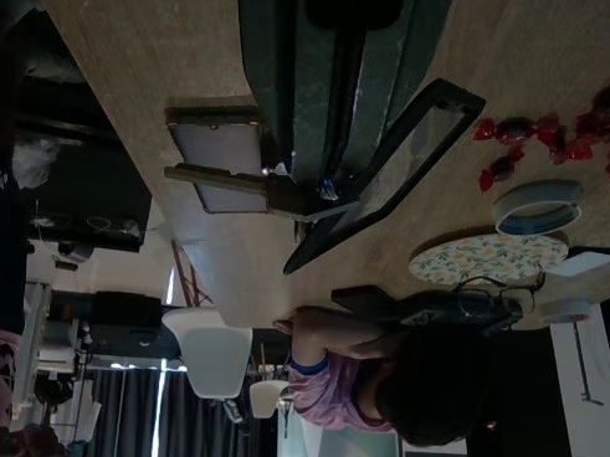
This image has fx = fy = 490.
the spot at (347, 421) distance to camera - 103.0 cm.
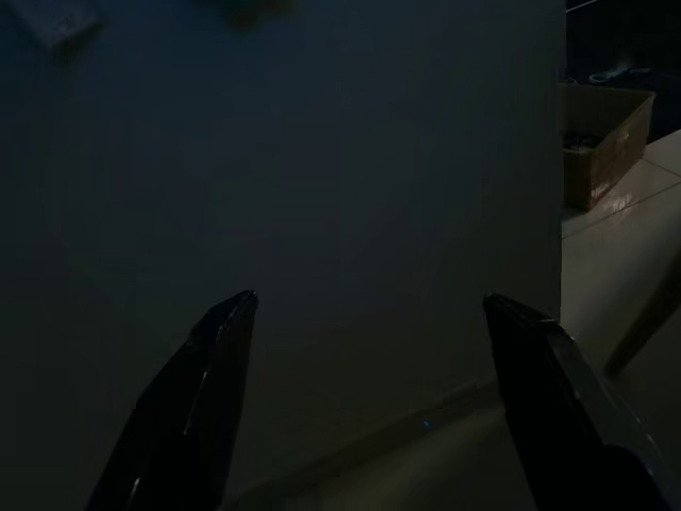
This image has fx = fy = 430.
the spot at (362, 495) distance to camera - 82.0 cm.
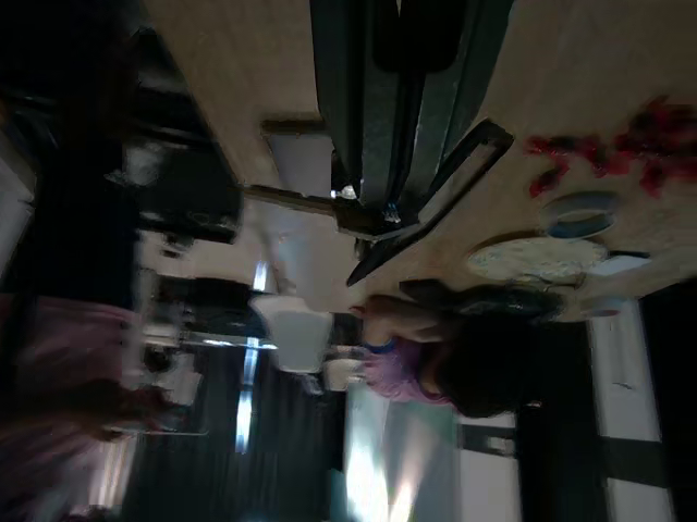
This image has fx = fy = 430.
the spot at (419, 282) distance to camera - 78.0 cm.
